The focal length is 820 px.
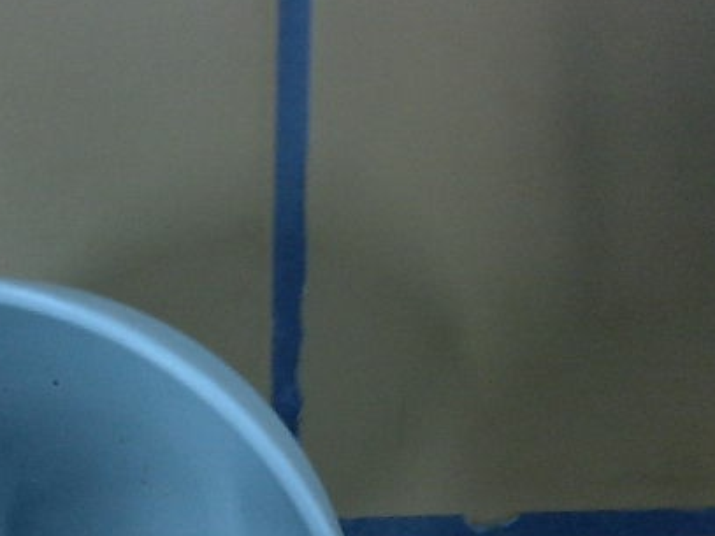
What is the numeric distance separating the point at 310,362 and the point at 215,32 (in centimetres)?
10.1

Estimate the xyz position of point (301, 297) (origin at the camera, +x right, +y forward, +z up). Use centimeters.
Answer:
(-1.7, 24.7, -0.9)

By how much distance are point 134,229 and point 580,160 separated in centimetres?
13.5

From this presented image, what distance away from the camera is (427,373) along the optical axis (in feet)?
0.829

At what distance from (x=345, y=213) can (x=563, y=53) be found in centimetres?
8.0

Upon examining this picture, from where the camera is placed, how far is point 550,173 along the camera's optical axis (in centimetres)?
25.5

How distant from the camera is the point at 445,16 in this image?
250 millimetres

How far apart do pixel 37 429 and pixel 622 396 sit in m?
0.174

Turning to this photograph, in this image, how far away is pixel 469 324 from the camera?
0.254 meters

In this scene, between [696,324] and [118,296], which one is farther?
[696,324]

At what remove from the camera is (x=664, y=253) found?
0.854 ft

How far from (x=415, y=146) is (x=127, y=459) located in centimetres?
12.3

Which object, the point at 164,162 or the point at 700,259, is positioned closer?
the point at 164,162

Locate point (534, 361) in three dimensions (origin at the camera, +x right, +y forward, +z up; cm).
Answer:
(5.4, 25.7, -2.9)

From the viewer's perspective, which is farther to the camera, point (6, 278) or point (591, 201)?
point (591, 201)

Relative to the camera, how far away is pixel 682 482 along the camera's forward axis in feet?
0.868

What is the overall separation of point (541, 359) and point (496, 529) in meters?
0.055

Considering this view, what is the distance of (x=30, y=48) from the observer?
0.236 meters

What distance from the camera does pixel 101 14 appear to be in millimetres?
238

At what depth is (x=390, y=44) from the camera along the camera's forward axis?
0.816 ft

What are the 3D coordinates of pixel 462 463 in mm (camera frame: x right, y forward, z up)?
(33, 255, -61)
